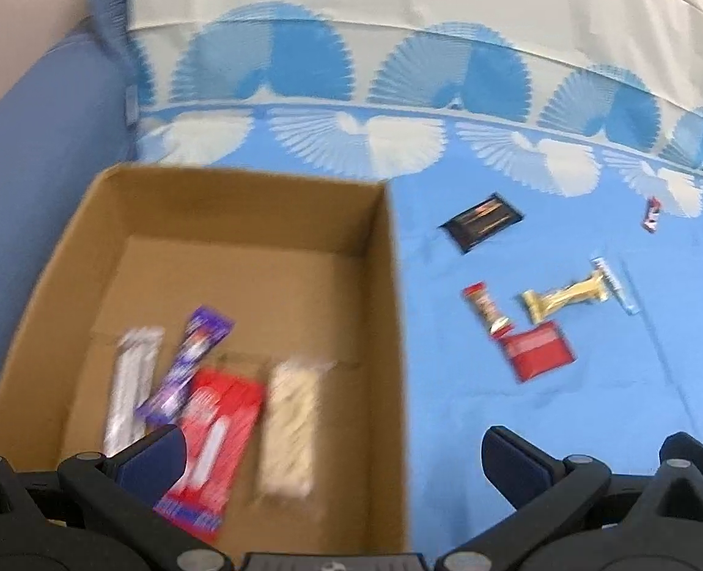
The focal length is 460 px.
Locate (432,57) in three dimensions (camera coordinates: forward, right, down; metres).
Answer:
(0.638, 0.127, -0.357)

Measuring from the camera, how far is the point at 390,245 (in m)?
0.372

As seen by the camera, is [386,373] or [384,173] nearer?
[386,373]

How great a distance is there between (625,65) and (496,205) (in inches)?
16.53

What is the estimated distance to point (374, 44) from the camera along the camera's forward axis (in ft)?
2.028

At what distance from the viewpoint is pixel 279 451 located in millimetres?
321

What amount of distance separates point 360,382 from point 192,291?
0.191m

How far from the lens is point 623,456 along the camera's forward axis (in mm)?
399

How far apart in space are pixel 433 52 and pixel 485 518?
0.631 metres

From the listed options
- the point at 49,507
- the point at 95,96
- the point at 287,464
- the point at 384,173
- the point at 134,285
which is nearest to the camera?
the point at 49,507

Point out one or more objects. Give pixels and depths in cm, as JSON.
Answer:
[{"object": "blue fabric sofa", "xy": [13, 156], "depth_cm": 36.2}, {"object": "smooth cover sheet", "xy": [471, 21], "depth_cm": 60.2}]

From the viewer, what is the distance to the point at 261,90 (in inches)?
25.28

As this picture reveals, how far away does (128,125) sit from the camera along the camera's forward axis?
0.571 meters

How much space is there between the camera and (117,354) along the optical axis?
0.382 metres

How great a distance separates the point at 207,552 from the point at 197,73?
679mm

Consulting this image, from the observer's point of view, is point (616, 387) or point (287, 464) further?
point (616, 387)

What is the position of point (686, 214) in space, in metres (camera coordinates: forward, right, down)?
(0.698, 0.649, -0.150)

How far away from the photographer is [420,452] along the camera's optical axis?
0.390m
